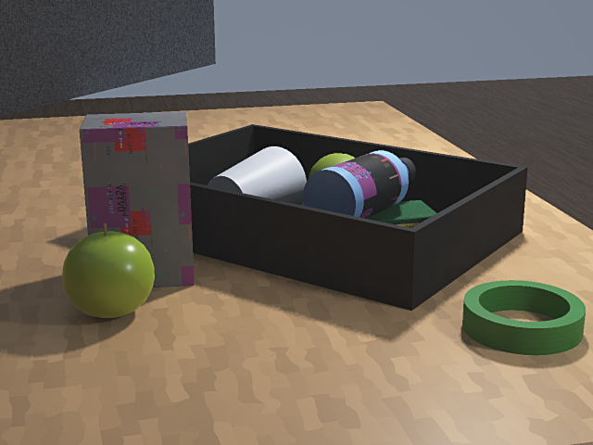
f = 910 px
From where the picture was taken, the bottle @ 360,184 is about 89.5 cm away.
In terms of distance to the camera, between pixel 211,177 and the box @ 142,186 the larger belongs to pixel 211,177.
The box @ 142,186 and the bottle @ 360,184 sit about 21.2 cm from each other.
